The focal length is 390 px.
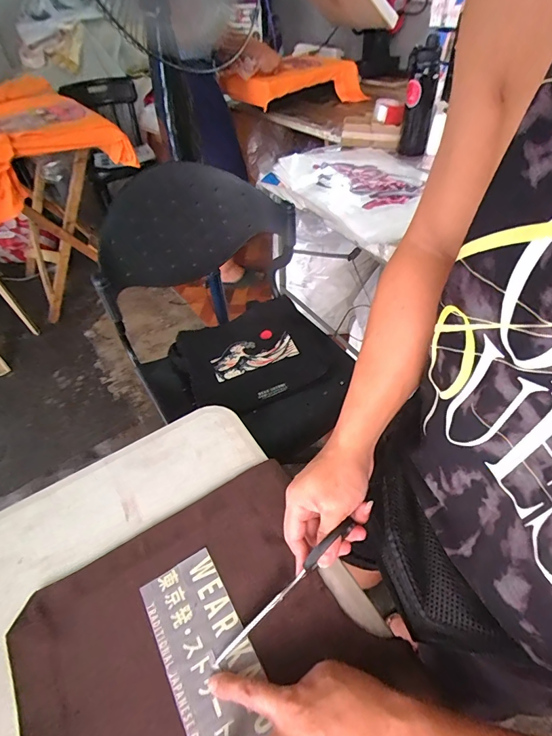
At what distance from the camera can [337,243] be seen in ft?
4.722

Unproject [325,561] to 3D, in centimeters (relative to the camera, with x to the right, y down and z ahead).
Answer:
(4.6, 18.0, 35.9)

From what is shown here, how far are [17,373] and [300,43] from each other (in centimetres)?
239.5

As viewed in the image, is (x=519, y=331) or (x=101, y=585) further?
(x=101, y=585)

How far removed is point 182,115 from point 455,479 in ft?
3.070

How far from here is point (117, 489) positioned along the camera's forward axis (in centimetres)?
48.5

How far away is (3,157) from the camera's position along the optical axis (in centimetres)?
119.4

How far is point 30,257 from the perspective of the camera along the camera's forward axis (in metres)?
1.977

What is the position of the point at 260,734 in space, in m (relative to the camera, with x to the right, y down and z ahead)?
(-0.014, 0.313, 0.328)

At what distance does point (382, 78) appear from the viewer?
1812 millimetres

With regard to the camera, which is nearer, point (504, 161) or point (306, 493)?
point (504, 161)

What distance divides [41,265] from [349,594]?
7.421 feet

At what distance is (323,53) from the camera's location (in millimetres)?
1967

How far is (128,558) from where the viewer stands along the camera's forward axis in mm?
425

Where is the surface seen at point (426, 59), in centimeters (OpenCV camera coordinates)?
(39.9, -81.5, 101.8)

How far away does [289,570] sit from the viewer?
41.2 centimetres

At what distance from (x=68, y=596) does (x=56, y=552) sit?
0.059 meters

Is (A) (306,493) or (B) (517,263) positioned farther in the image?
(A) (306,493)

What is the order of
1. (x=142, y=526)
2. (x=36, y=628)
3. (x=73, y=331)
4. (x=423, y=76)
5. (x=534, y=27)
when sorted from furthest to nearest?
(x=73, y=331), (x=423, y=76), (x=142, y=526), (x=36, y=628), (x=534, y=27)

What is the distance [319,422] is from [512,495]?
0.590 metres

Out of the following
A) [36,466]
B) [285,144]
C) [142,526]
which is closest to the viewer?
[142,526]

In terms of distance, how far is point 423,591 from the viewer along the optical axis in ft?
1.130

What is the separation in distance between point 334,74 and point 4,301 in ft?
6.016
